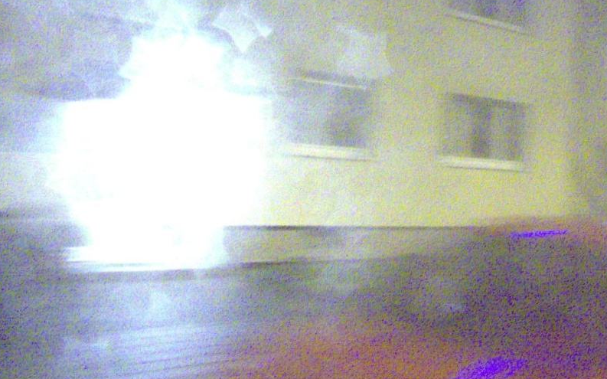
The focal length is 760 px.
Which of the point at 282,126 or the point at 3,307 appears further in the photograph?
the point at 282,126

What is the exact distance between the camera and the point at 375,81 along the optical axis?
44.7 feet

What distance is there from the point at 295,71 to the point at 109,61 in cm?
309

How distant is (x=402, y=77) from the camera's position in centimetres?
1385

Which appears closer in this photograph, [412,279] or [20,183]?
[412,279]

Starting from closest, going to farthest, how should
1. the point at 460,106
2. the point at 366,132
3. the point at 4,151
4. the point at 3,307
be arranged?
the point at 3,307, the point at 4,151, the point at 366,132, the point at 460,106

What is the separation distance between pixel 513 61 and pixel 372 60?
375 centimetres

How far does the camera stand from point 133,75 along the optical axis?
993cm

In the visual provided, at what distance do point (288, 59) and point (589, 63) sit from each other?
39.2 ft

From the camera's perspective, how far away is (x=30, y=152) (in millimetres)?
10275

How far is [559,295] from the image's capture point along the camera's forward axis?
3915 mm

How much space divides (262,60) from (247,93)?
147 centimetres

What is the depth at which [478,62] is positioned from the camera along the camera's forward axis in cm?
1498

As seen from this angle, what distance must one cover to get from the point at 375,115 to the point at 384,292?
10158 millimetres

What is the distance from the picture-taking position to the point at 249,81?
12087 mm

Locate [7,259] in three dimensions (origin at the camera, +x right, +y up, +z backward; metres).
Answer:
(-3.35, -0.77, -8.76)

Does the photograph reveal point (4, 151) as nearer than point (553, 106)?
Yes

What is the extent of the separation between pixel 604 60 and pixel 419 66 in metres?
9.87

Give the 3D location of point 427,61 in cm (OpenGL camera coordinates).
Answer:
(232, 228, -1418)

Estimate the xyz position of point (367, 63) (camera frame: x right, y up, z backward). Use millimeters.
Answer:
(1152, 2137, -13425)

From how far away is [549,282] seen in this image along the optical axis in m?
3.95

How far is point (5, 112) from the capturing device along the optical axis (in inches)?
396

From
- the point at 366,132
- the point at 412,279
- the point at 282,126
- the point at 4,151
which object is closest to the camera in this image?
the point at 412,279
